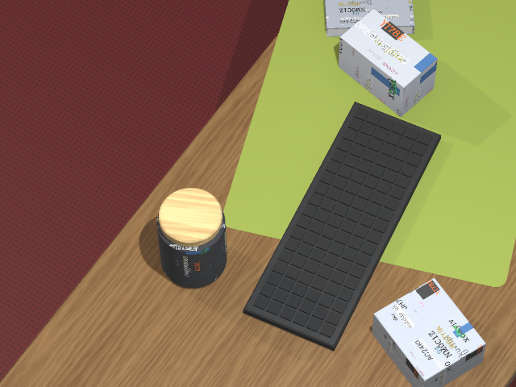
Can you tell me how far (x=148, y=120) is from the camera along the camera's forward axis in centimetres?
371.6

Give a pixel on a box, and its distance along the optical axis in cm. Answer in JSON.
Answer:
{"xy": [387, 62], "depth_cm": 263.8}

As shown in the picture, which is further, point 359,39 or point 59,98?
point 59,98

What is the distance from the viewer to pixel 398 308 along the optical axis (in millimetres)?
2468

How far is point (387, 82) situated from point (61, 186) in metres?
1.15

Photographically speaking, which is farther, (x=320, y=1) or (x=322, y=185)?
(x=320, y=1)

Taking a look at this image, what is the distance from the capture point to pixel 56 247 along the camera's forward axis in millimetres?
3576

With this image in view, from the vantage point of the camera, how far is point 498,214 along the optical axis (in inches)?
102.41

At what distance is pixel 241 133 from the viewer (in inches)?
105.16

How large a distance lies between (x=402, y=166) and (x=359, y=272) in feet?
0.58

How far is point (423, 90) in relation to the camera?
2.68m

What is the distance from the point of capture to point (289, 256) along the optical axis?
2552mm

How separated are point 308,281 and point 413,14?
45.6 centimetres

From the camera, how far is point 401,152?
8.637 ft

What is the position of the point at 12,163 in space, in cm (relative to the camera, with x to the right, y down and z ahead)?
(-46.6, -5.7, 366.9)

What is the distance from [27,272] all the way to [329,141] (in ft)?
3.45

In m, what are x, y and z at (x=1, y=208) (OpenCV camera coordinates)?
(-0.481, 0.028, 3.619)

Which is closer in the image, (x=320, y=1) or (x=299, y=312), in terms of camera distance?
(x=299, y=312)
